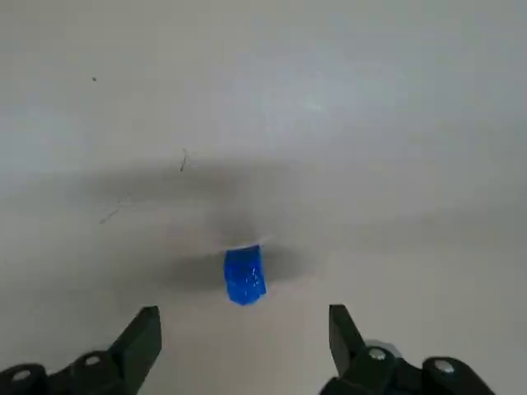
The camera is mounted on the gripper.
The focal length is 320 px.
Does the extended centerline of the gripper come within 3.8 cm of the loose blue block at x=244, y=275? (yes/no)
yes
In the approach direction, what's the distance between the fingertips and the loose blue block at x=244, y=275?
about 9.1 cm
